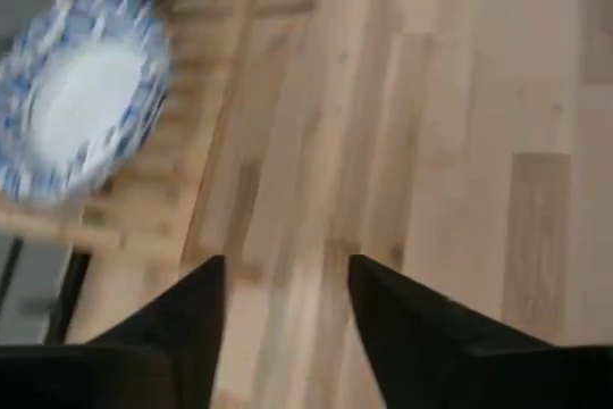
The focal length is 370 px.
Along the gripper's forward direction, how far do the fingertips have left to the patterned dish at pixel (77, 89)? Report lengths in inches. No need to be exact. Around 10 in
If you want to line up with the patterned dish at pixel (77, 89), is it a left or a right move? Left
